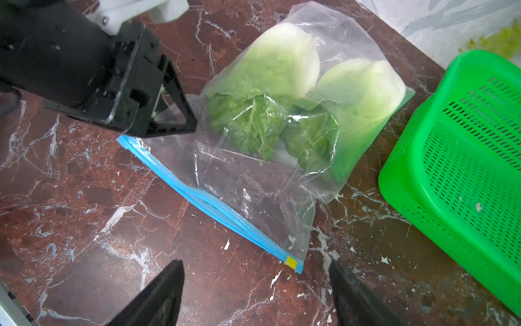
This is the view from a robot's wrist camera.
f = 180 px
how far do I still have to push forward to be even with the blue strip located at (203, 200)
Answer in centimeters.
13.0 cm
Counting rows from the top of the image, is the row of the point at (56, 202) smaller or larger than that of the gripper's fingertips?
smaller
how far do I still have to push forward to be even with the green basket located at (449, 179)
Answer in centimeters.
20.4 cm
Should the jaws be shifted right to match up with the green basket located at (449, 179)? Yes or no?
yes
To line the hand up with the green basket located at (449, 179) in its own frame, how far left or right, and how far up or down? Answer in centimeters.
32.6 cm to the right, 7.0 cm down
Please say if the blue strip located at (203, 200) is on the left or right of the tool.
left
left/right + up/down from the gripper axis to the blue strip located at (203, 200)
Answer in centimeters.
6.8 cm to the left, 5.8 cm down
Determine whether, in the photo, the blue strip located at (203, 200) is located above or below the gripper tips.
above
